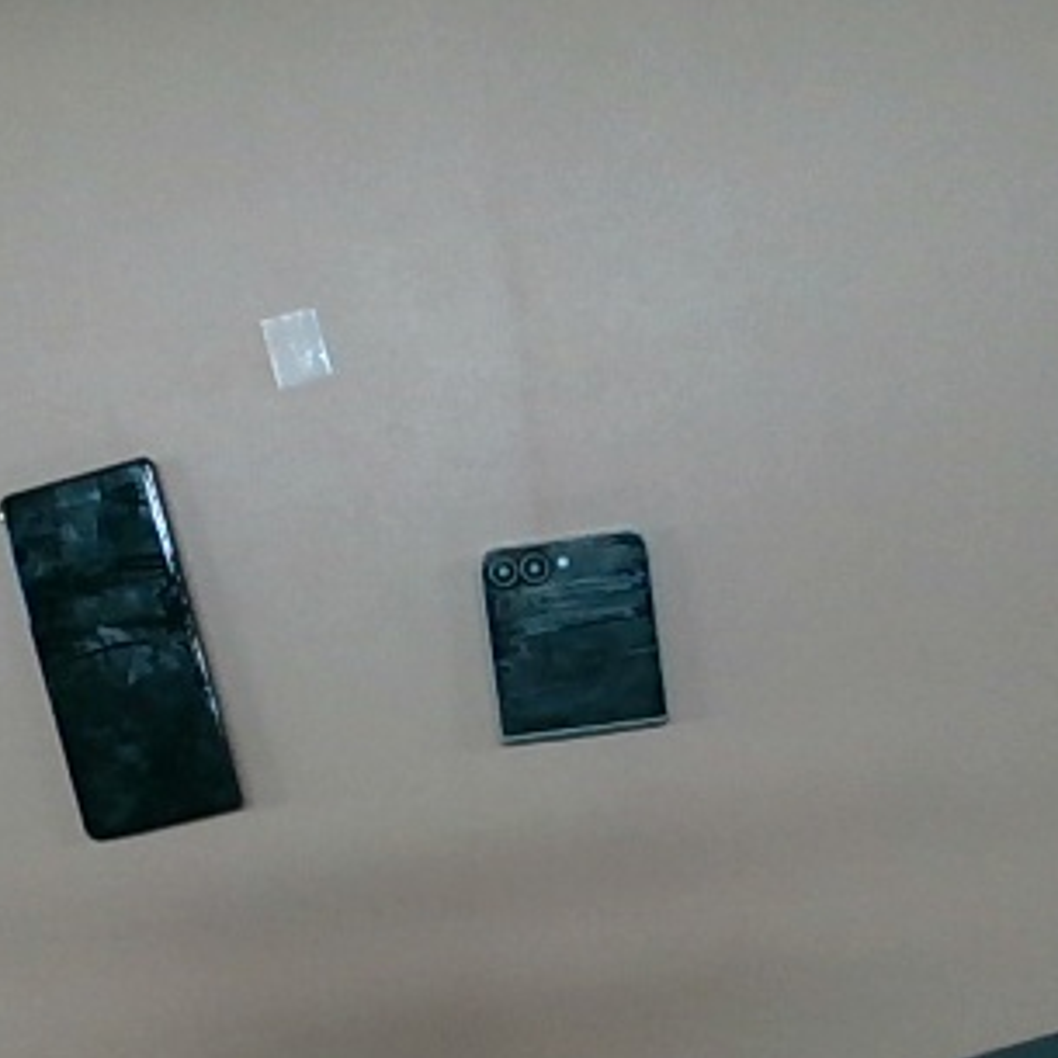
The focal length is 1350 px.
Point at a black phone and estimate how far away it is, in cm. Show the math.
Pixel: (133, 688)
Edge pixels: (75, 475), (166, 824)
Apparent span = √((166 − 75)² + (824 − 475)²) = 361 px
Real span ≈ 15.6 cm
Distance from the camera = focal length × real span ÷ apparent span = 1350 × 15.6 ÷ 361 = 58.3 cm
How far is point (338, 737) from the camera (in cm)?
58.9
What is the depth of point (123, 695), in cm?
58.5
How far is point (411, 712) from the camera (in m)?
0.586
